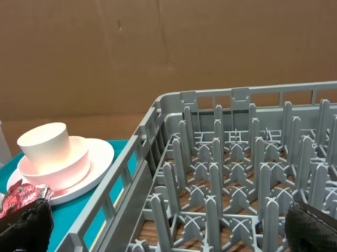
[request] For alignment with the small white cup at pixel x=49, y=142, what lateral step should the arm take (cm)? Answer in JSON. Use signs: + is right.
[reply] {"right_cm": -18.5}
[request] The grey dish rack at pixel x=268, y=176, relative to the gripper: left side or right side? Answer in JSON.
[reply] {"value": "right"}
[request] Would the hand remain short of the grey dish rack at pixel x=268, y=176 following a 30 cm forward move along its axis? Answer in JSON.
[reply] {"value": false}
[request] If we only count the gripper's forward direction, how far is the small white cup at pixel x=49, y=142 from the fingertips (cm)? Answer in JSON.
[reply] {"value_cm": 25.9}
